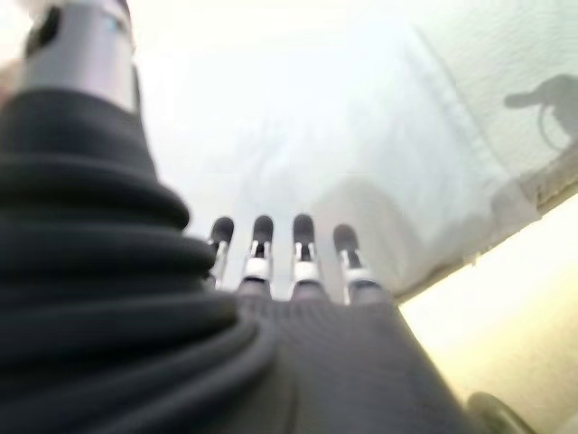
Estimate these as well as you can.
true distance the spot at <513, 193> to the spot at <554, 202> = 0.07 m
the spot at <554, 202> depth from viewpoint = 0.35 m
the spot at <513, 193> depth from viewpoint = 0.33 m
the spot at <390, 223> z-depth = 0.30 m
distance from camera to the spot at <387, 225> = 0.30 m
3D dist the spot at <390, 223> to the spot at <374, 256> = 0.04 m
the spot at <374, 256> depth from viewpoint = 0.31 m
